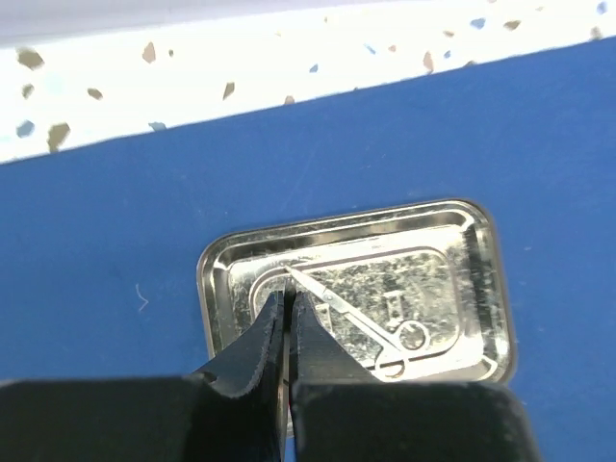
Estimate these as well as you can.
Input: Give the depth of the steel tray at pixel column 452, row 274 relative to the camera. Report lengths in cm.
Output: 31.4
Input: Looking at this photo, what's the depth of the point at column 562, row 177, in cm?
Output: 32.6
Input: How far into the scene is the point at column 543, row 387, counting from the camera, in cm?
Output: 31.6
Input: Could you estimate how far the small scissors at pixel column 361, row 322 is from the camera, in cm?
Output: 30.7
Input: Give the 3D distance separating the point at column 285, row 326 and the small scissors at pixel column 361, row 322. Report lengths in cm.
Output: 21.0
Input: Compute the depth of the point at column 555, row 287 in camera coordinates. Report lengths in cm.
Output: 32.1
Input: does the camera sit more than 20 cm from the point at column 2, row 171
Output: yes
